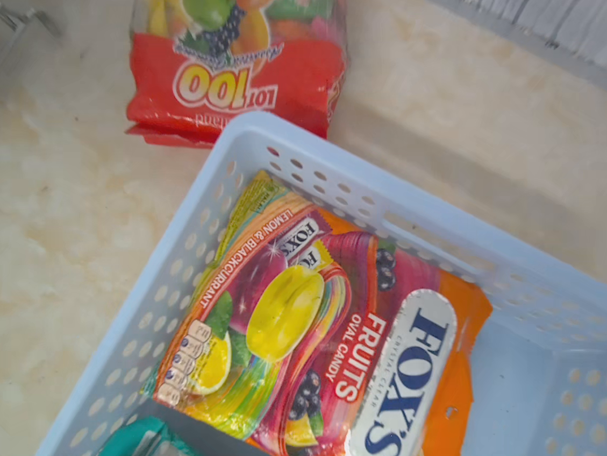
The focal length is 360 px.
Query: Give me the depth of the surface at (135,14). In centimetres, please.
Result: 25.4
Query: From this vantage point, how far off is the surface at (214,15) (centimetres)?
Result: 25.4
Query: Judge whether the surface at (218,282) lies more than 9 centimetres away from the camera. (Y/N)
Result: Y.
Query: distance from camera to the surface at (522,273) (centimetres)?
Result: 17.3
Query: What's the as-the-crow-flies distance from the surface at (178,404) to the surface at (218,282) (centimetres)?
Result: 6.1
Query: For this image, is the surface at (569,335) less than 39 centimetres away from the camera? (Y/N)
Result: Y.
